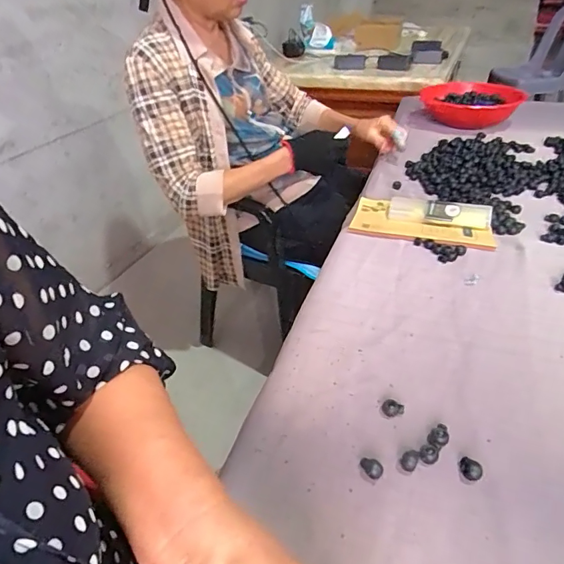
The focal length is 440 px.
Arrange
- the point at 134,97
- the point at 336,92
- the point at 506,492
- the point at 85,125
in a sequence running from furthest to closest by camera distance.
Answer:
the point at 336,92
the point at 85,125
the point at 134,97
the point at 506,492

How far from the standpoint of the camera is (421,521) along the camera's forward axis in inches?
13.26

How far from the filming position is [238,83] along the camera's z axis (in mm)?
949

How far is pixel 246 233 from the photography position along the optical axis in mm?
1019

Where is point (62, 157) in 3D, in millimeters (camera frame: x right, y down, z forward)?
(-669, -379, 1353)

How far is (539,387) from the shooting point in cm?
44.0

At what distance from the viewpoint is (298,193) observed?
3.329 feet

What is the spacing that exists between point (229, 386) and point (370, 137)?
0.709m

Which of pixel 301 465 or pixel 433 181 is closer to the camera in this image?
pixel 301 465

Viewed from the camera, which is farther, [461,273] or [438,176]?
[438,176]

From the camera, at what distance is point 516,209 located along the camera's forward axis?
0.764 metres

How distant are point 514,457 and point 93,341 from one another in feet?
1.166

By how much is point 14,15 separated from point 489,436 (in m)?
1.363

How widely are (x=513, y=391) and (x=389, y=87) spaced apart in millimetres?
1768

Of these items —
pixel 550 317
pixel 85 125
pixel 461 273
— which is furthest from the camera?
pixel 85 125

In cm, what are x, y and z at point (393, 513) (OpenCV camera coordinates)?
(8.6, 17.9, 34.4)

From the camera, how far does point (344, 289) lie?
0.579m

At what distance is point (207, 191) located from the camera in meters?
0.860

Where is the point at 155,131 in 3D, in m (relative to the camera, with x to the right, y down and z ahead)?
(-0.241, -0.287, 0.844)

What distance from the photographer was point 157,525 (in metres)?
0.255

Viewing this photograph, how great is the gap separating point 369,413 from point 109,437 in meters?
0.231

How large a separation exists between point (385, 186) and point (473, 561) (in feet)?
2.326

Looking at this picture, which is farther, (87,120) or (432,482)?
(87,120)
